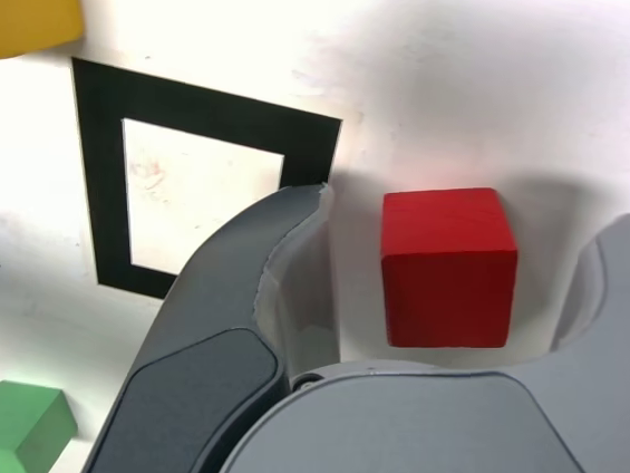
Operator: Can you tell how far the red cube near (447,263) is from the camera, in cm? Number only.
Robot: 12.0
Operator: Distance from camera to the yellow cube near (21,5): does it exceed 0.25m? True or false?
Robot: false
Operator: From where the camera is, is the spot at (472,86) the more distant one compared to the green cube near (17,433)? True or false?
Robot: false
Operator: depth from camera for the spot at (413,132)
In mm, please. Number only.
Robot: 147
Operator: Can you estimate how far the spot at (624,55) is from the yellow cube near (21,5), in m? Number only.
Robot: 0.172
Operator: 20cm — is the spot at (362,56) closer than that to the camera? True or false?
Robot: true
